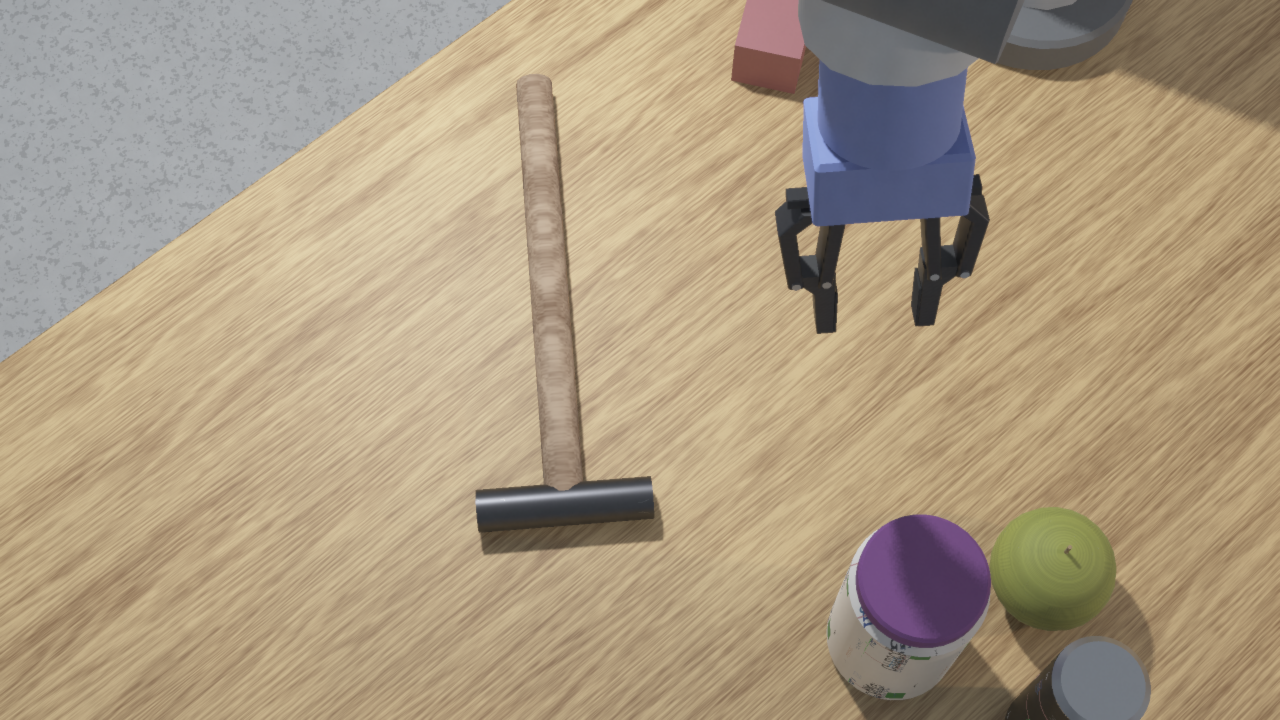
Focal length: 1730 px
[request] I need the depth offset of the spot at pixel x=773, y=25 relative to the jar at x=908, y=606, please. Answer in a sentence.
[reply] The additional distance from the camera to the spot at pixel x=773, y=25, beyond the jar at x=908, y=606, is 256mm.
[request] What's the distance to the hammer at x=553, y=356 from the camera position? Answer in a sentence.
[reply] In camera coordinates, the hammer at x=553, y=356 has a depth of 1112mm.
[request] Does the spot at pixel x=1036, y=61 lie beyond 900mm of the camera?
[reply] Yes.
